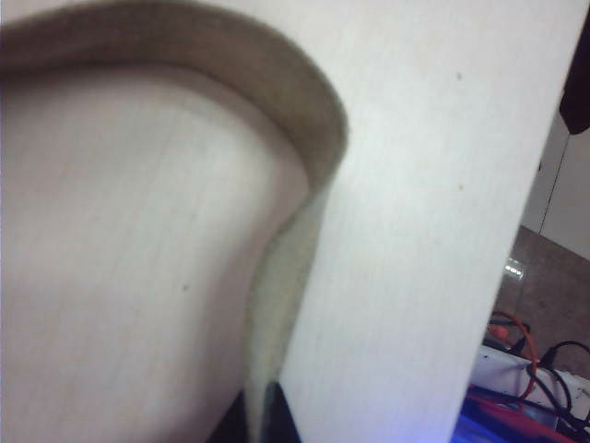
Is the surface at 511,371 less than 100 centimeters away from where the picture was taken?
yep
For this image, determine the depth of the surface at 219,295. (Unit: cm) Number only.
9.6
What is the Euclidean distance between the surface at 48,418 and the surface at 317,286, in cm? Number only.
6.4
